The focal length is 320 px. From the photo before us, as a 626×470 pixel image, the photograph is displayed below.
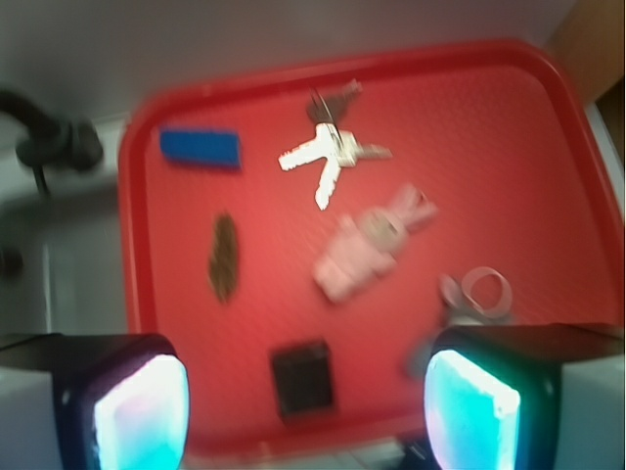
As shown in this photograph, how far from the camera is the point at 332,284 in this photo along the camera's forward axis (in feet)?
0.751

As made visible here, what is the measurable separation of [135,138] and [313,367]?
0.242 m

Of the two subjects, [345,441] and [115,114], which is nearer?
[345,441]

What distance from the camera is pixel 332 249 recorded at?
0.236 m

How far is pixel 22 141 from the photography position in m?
0.264

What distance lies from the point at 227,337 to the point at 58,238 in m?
0.186

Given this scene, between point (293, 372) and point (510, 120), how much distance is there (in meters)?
0.285

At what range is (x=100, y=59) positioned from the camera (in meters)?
0.251

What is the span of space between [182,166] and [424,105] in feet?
0.733

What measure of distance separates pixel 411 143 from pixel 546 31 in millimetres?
179

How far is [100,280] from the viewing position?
0.278 m

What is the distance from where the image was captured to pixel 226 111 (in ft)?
0.955

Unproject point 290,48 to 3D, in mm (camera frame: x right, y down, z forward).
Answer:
(-6, -165, 273)

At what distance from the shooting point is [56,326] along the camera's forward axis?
0.272 metres

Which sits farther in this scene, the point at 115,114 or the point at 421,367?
the point at 115,114

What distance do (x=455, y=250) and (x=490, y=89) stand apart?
0.158 metres

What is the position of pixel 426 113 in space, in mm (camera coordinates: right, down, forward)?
(115, -113, 282)

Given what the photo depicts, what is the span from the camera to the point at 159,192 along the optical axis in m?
0.279

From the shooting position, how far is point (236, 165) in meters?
0.264

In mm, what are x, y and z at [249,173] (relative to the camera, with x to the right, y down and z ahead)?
(-41, -57, 278)
